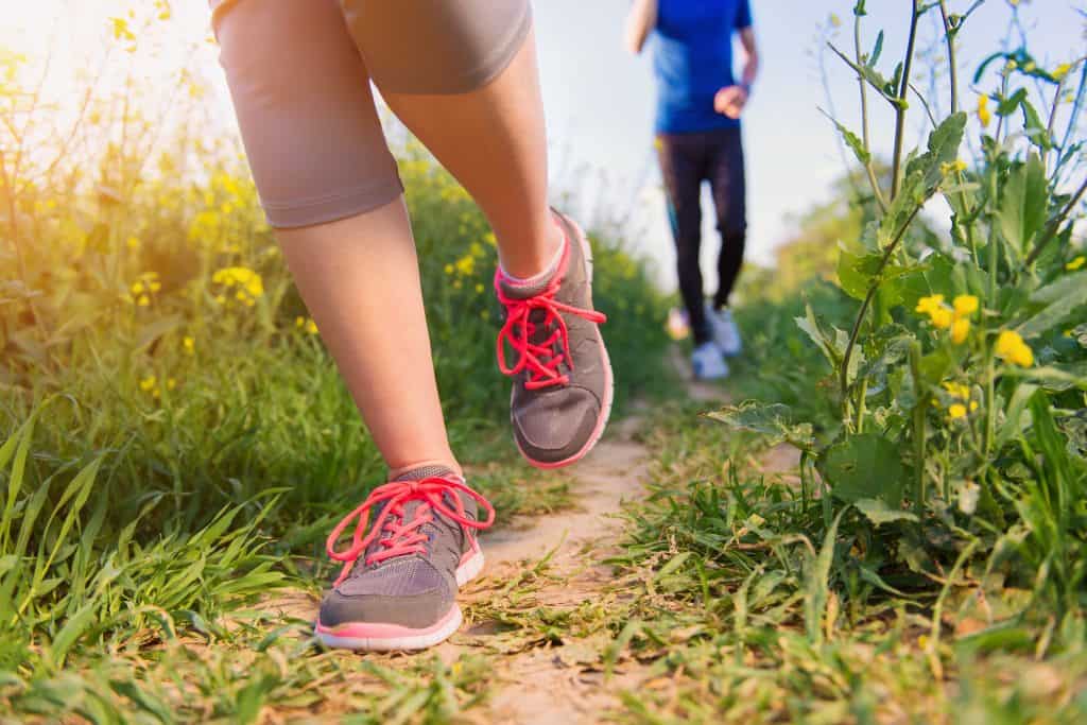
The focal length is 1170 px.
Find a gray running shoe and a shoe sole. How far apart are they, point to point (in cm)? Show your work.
Gray running shoe: at (555, 358), depth ≈ 103.5 cm
Shoe sole: at (606, 373), depth ≈ 107.8 cm
Difference in the image plane ≈ 5.0 cm
Depth difference = 107.8 − 103.5 = 4.3 cm
Distance = √(difference in the image plane² + depth difference²) = √(5.0² + 4.3²) = 6.6 cm
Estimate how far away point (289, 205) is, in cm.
85.4
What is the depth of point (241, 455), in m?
1.07
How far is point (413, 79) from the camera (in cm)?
81.8
